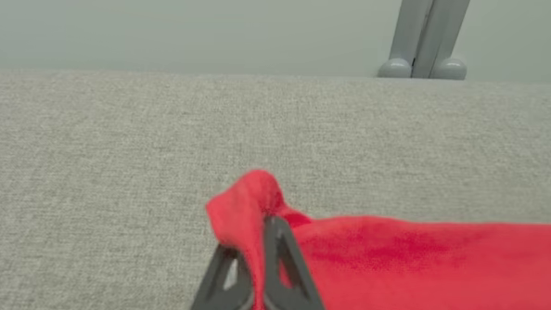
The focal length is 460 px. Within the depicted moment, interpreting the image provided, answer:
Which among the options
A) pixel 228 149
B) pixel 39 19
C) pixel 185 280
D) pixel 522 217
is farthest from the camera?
pixel 39 19

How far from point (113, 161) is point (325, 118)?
0.342ft

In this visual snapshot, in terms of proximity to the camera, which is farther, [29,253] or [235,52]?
[235,52]

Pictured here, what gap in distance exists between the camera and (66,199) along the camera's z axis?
173 mm

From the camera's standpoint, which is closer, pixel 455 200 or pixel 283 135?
pixel 455 200

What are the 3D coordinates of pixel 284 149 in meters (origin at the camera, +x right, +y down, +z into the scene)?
(0.004, -0.002, 0.203)

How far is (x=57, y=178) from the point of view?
18.2 cm

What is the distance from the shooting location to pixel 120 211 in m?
0.168

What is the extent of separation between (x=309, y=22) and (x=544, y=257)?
413 mm

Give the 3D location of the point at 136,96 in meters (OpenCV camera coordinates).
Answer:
(-0.075, -0.032, 0.245)

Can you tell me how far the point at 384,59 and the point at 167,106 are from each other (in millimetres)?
381

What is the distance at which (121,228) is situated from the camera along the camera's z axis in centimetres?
16.1

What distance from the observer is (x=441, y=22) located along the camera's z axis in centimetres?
54.0

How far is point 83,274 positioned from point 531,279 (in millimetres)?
148

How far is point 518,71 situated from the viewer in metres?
0.579

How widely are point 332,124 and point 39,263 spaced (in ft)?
0.469

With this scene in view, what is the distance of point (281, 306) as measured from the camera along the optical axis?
7.4cm

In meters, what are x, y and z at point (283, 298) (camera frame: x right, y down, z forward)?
(0.002, 0.025, 0.076)

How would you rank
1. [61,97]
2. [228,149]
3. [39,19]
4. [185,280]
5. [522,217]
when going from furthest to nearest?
[39,19], [61,97], [228,149], [522,217], [185,280]

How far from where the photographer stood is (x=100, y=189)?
17.8cm

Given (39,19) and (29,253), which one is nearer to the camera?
(29,253)

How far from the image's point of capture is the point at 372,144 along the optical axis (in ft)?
0.689
